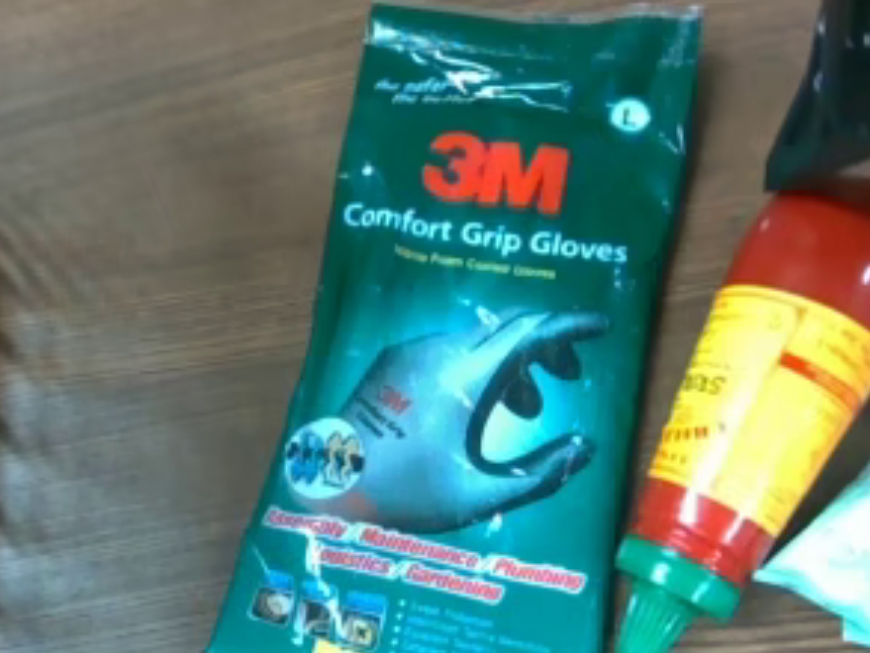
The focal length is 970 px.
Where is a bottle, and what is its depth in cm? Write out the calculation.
Location: (821, 298)
Opposite edges: (684, 383), (821, 470)
Span in pixels = √((821 - 684)² + (470 - 383)²) = 162 px
Actual span ≈ 5.1 cm
Distance = focal length × actual span / span in pixels = 970 × 5.1 / 162 = 30.5 cm
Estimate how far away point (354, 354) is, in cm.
37.4
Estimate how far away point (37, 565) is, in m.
0.390
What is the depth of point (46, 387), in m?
0.414
